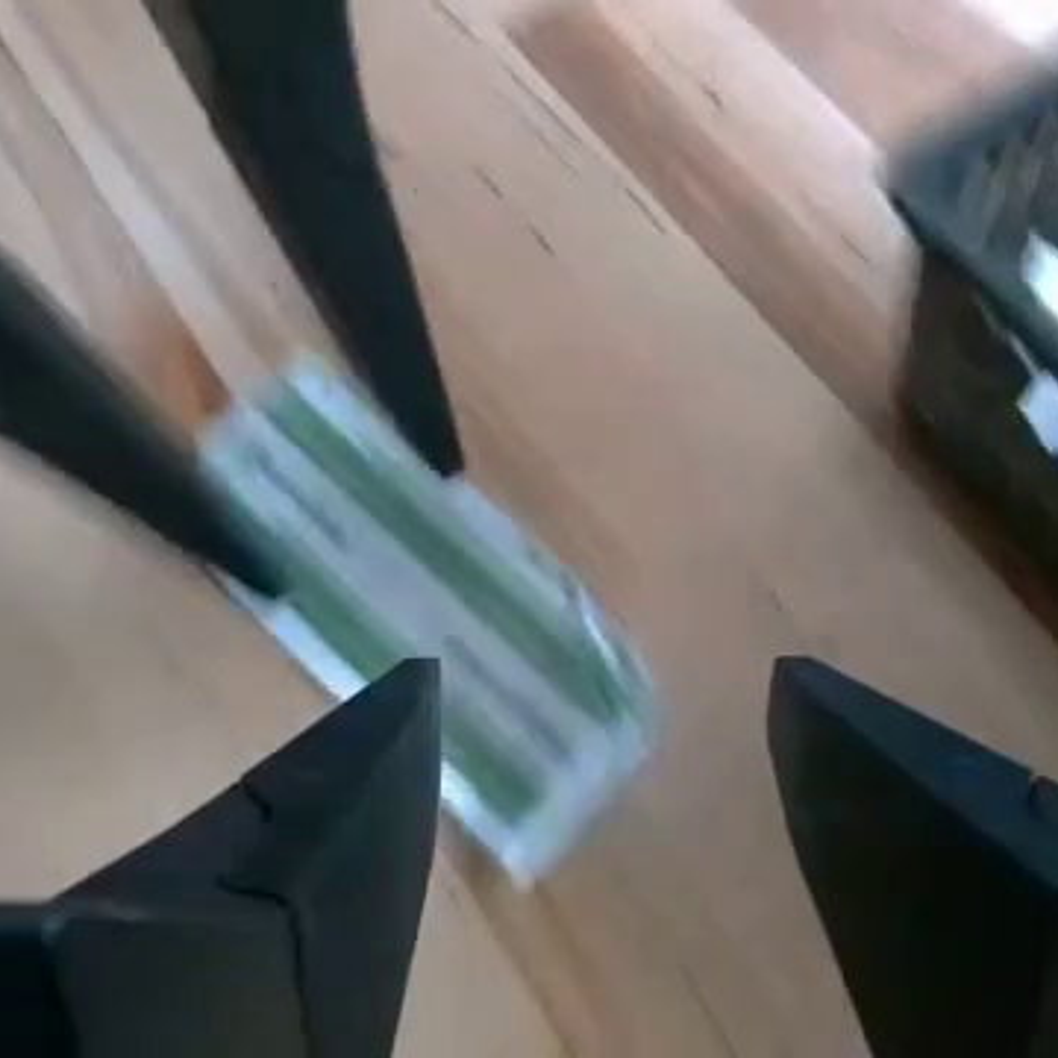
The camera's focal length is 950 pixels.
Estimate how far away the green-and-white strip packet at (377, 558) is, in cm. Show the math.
Actual size ≈ 9.1 cm
Opposite edges: (234, 413), (609, 794)
Size in pixels = √((609 - 234)² + (794 - 413)²) = 535 px
Depth = focal length · actual size / size in pixels = 950 · 9.1 / 535 = 16.2 cm
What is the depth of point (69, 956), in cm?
3.5
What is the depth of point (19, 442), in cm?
10.2
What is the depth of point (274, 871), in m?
0.060
